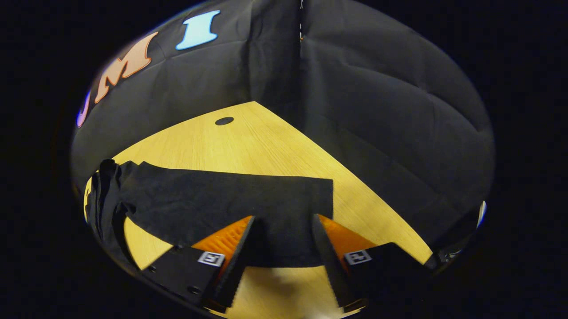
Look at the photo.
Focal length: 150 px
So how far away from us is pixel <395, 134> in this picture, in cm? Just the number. 41
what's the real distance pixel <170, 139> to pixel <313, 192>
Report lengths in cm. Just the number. 39
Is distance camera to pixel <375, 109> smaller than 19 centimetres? no
